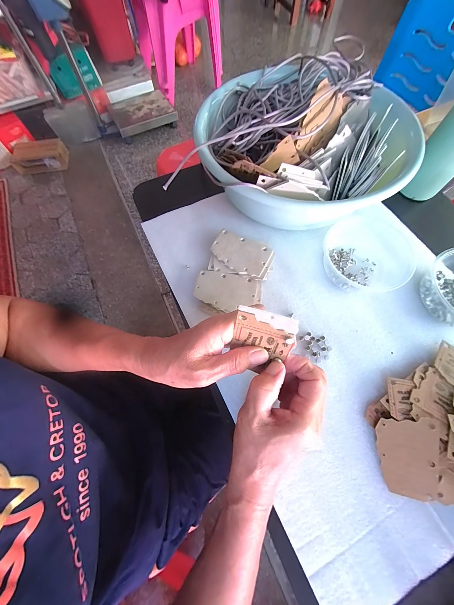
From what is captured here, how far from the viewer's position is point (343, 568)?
0.215 meters

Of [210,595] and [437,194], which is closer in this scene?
[210,595]

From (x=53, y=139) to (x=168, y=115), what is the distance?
768 mm

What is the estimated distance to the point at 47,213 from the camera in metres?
1.337

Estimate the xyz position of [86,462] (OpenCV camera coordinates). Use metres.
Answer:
(-0.139, 0.157, 0.224)

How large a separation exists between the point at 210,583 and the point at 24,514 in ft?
0.528

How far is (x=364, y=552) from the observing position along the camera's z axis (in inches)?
8.59

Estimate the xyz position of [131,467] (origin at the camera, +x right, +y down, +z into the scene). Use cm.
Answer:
(-12.5, 21.5, 29.7)

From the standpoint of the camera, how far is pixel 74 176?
59.26 inches

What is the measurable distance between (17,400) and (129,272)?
108.8 cm

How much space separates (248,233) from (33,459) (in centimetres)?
35.2

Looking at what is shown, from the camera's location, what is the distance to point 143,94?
1618 mm

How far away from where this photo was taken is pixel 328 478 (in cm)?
24.1

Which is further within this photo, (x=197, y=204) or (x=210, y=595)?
(x=197, y=204)

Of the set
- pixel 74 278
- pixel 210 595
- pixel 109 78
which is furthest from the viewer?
pixel 109 78

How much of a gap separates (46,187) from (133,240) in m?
0.842

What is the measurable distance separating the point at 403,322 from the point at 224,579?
33.3 cm

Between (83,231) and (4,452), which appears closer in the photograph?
(4,452)

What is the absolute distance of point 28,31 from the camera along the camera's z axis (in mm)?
1134

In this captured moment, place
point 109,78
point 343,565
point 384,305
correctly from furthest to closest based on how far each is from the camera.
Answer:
point 109,78 > point 384,305 > point 343,565

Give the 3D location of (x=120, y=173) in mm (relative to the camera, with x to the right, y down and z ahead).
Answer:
(-708, -865, 1517)

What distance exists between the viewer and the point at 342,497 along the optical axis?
9.26 inches

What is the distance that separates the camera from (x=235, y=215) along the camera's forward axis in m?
0.373
